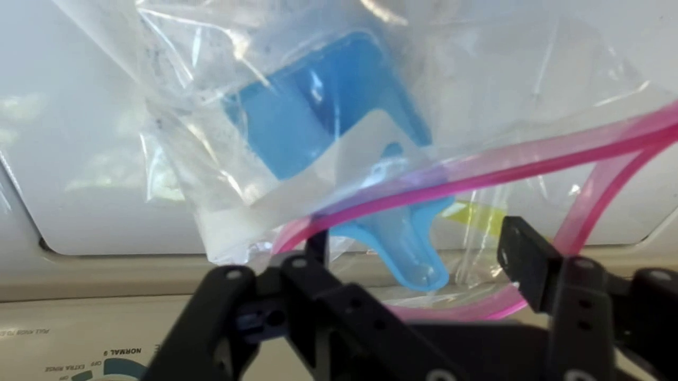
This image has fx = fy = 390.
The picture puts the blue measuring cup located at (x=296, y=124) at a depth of 18.9 centimetres.
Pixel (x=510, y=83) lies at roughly 22.4 centimetres from the camera.
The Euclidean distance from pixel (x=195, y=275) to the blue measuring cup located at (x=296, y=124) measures 18.1 centimetres.
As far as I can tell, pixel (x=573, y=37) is 21.0 centimetres from the camera.
